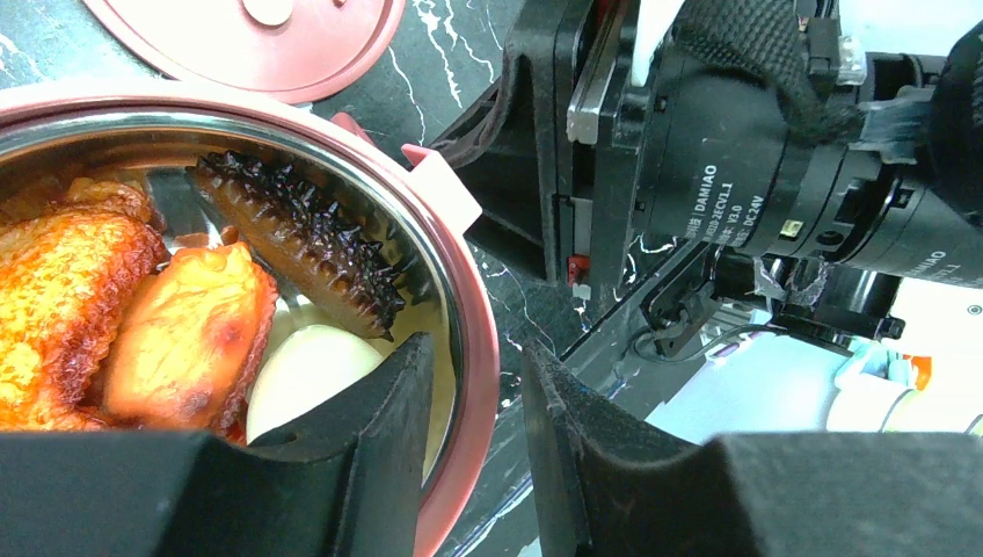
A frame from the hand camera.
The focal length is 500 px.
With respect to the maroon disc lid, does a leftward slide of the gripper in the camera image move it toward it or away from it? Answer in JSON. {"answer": "toward it"}
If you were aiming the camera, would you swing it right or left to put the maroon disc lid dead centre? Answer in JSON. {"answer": "left"}
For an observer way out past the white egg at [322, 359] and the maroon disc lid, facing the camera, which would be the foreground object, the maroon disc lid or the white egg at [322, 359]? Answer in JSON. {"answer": "the maroon disc lid"}
